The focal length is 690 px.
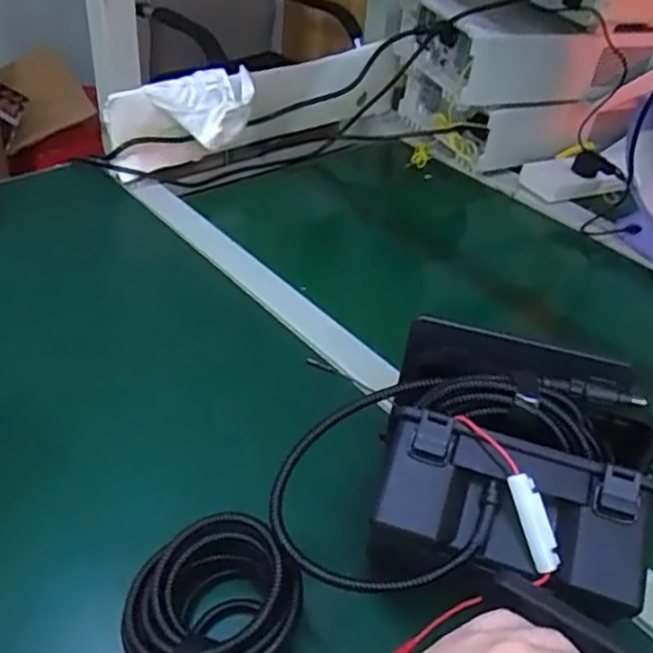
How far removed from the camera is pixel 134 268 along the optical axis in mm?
731

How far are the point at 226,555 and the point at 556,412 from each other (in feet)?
0.775

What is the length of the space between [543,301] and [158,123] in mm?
650

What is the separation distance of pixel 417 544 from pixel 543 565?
0.073 metres

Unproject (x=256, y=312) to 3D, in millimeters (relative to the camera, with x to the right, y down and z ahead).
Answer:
(-75, -15, 730)

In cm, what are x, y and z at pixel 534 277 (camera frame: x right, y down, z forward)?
(32.0, -7.5, 105.8)

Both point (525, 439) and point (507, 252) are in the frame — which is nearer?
point (525, 439)

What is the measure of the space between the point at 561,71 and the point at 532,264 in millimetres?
276

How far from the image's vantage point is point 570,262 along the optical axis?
3.416ft

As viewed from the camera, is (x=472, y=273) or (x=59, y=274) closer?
(x=59, y=274)

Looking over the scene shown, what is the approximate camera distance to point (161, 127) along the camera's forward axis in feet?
2.792

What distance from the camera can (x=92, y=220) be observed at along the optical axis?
2.453 ft

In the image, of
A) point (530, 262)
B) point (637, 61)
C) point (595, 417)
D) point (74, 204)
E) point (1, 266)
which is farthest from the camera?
point (530, 262)

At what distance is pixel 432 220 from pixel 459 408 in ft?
2.014

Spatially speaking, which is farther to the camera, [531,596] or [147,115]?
[147,115]

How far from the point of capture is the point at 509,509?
0.419 m

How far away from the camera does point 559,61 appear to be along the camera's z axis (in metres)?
0.887

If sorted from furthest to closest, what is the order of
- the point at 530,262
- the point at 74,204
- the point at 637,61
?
the point at 530,262 > the point at 637,61 > the point at 74,204

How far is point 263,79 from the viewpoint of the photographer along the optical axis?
886 mm

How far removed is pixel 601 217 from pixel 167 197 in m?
0.558

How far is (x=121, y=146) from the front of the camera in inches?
33.06

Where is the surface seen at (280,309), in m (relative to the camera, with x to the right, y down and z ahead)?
(-0.050, -0.019, 0.735)

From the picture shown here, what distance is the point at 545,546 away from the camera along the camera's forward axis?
39.9 cm
